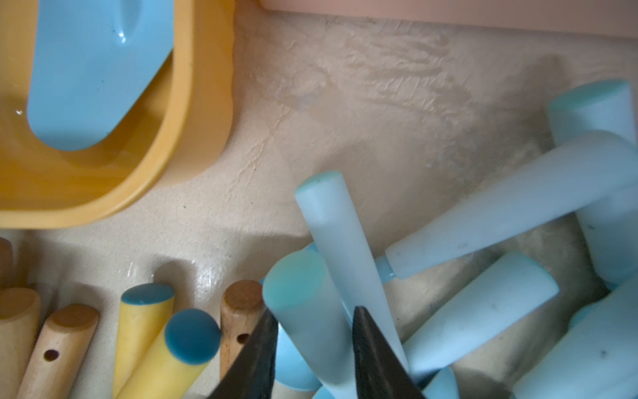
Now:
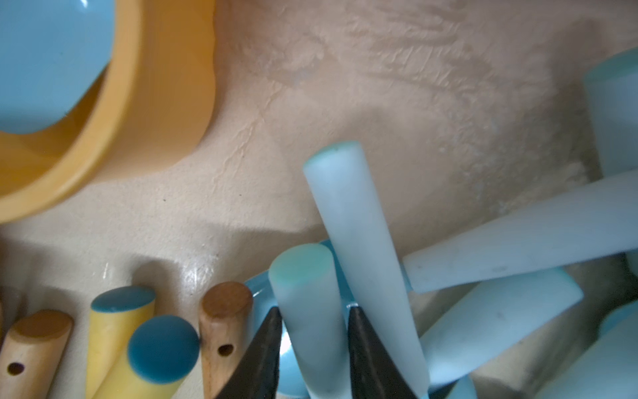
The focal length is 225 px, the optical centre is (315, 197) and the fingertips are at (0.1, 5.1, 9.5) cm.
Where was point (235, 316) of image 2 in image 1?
[253, 309]
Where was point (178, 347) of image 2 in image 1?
[204, 334]
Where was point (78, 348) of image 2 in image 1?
[103, 339]
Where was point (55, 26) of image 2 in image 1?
[102, 57]
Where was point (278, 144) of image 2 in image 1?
[285, 159]
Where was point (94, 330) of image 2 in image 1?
[124, 320]
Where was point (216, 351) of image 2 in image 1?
[235, 339]
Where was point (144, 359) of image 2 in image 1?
[178, 342]
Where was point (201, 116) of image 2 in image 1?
[222, 137]
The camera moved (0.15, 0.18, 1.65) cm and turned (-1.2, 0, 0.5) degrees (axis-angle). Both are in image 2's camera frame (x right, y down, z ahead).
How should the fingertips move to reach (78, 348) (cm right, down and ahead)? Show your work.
Match in image 1: (103, 339)
Lens distortion: small
Corrected for the turn = (103, 339) rotated by (1.2, 0, -0.5) degrees = (107, 334)
Shift in x = 107 − 78 = 29 px
Pixels from centre = 107 − 315 = -208 px
Depth = (focal length × move right − pixels from centre × move ahead) ÷ shift = (225 × 0.15 − (-208) × 1.65) ÷ 29 = (33.75 − (-343.2)) ÷ 29 = 376.95 ÷ 29 = 13.0 cm
Right of the camera ≈ -13.7 cm
Down from the camera ≈ 8.2 cm
Offset = (right, down, depth) − fingertips = (-13.7, 8.2, 13.0) − (0.1, 5.1, 9.5) = (-13.8, 3.1, 3.5) cm
Between the fingers? no
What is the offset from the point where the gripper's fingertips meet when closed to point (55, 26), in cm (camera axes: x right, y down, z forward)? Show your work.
Match in image 1: (102, 57)
Lens distortion: small
Corrected for the turn = (102, 57) rotated by (1.2, 0, -0.5) degrees = (98, 52)
Shift in x = 98 − 55 = 43 px
Pixels from centre = 98 − 315 = -217 px
Depth = (focal length × move right − pixels from centre × move ahead) ÷ shift = (225 × 0.15 − (-217) × 1.65) ÷ 43 = (33.75 − (-358.05)) ÷ 43 = 391.8 ÷ 43 = 9.1 cm
Right of the camera ≈ -10.6 cm
Down from the camera ≈ -6.5 cm
Offset = (right, down, depth) − fingertips = (-10.6, -6.5, 9.1) − (0.1, 5.1, 9.5) = (-10.7, -11.6, -0.4) cm
Between the fingers? no
